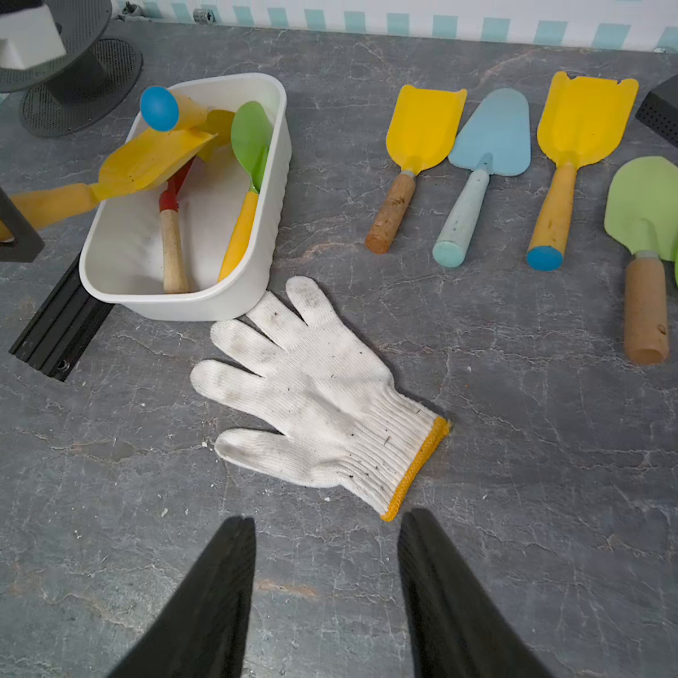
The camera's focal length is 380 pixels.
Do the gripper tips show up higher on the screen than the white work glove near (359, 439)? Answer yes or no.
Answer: No.
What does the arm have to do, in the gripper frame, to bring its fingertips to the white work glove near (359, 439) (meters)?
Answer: The gripper should go 0.023 meters to the right, 0.108 meters down and 0.157 meters forward.
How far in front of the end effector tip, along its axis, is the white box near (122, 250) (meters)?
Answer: That'd be 0.301 meters.
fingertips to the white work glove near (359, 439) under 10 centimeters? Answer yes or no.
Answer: No
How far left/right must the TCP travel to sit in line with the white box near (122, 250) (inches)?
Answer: Looks like 8.0 inches to the left.
